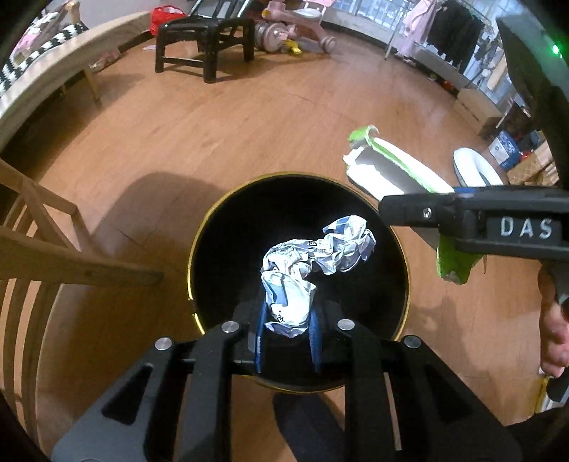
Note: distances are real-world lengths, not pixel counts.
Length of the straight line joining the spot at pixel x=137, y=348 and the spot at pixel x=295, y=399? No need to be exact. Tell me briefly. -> ~338 mm
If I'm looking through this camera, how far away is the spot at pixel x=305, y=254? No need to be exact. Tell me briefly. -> Around 115 mm.
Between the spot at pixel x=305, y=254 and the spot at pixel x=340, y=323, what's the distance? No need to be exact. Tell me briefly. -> About 47 mm.
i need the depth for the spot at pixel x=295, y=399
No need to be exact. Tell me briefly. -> It's about 325 mm away.
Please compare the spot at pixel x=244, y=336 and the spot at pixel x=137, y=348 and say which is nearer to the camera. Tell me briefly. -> The spot at pixel x=244, y=336 is the nearer one.
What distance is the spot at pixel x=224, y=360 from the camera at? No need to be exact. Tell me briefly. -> Depth: 58 mm.
